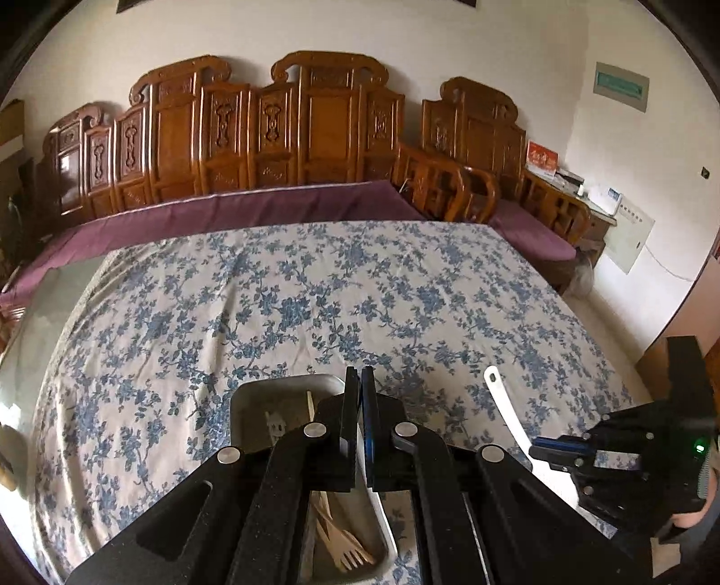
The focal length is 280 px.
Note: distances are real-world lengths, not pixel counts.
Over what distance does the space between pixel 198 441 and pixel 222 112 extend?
4.059ft

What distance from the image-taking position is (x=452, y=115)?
1.103 metres

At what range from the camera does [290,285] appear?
0.457 meters

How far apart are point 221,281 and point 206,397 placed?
0.229 m

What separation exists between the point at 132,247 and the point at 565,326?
39.51 inches

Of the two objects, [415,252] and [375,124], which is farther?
[375,124]

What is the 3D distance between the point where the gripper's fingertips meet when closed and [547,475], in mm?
199

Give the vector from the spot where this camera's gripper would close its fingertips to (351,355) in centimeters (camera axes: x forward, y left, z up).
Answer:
(23.7, 1.1, -3.2)

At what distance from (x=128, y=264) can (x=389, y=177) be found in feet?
3.714

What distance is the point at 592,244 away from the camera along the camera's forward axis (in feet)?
4.014

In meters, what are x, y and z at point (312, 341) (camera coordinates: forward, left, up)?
(0.377, 0.066, -0.049)

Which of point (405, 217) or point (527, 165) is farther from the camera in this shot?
point (527, 165)

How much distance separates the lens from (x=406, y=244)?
60.1 cm

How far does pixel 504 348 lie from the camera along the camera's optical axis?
1.320 ft

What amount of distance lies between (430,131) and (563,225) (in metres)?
0.839

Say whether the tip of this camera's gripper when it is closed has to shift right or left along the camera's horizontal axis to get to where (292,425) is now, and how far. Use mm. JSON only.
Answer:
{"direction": "left", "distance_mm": 72}

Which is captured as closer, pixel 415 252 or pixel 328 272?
pixel 328 272

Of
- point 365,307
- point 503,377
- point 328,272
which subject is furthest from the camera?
point 328,272

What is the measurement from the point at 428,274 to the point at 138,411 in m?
0.537

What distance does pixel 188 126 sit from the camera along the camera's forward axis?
844 mm

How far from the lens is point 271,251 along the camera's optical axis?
0.525 m

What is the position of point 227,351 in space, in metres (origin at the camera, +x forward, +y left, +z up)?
(0.347, 0.181, -0.062)

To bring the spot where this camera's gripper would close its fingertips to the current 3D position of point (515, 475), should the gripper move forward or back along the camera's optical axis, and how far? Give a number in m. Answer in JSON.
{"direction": "back", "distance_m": 0.075}

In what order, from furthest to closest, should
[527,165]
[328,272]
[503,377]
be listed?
[527,165] > [328,272] > [503,377]

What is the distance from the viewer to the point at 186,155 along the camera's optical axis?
2.990 ft

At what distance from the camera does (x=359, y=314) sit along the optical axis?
425 millimetres

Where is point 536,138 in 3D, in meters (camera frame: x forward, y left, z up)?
(1.256, -1.132, 1.074)
